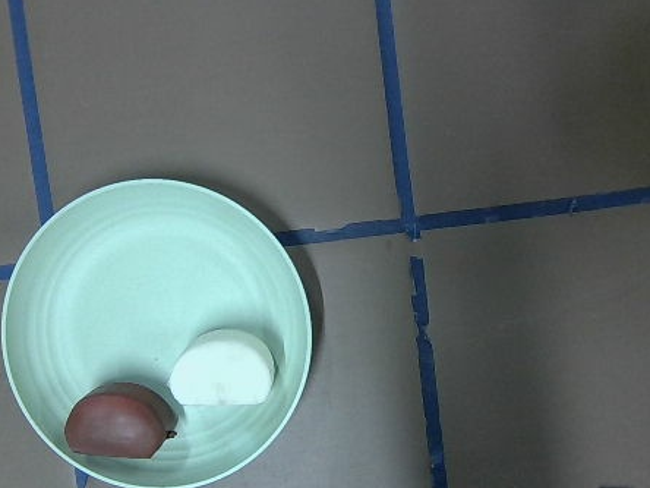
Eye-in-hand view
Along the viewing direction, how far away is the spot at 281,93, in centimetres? It's 45.0 centimetres away.
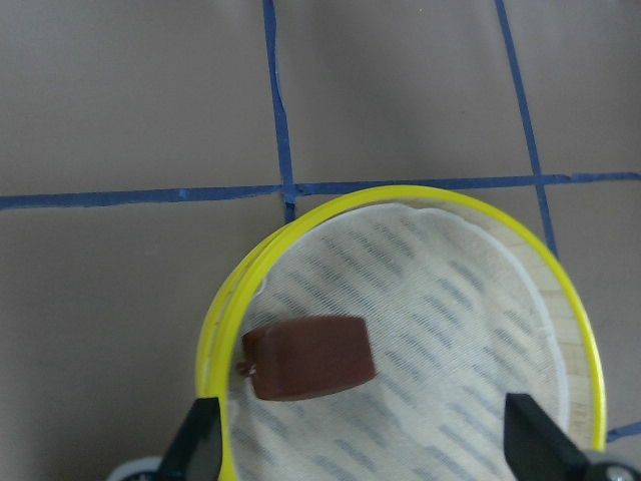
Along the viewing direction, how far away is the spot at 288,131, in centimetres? It's 37.1 centimetres away.
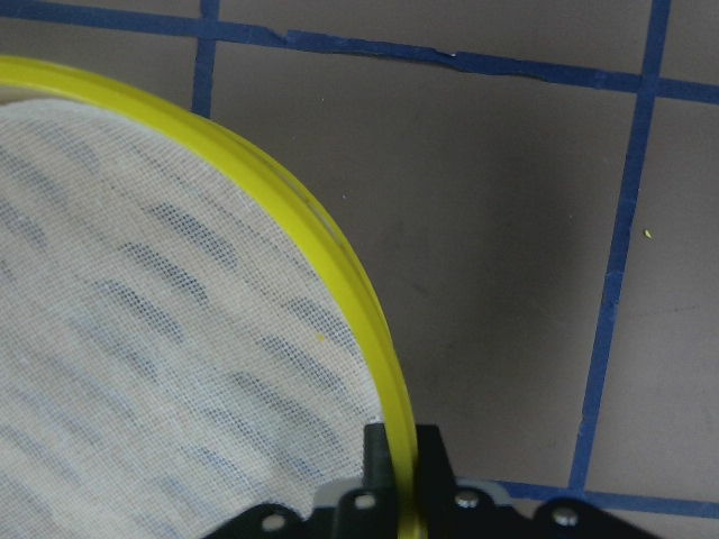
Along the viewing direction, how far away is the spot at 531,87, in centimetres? It's 27.8 centimetres away.
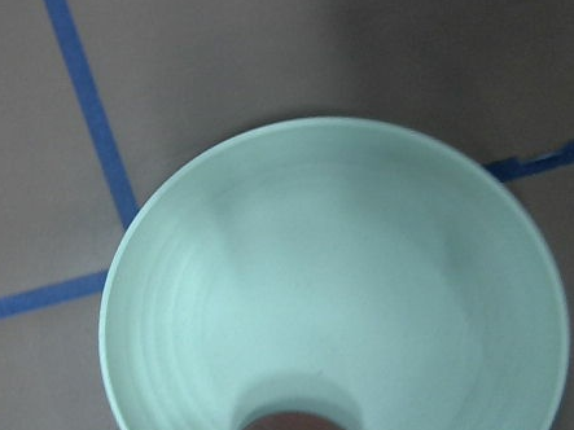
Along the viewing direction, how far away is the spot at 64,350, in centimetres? It's 28.1 centimetres away.
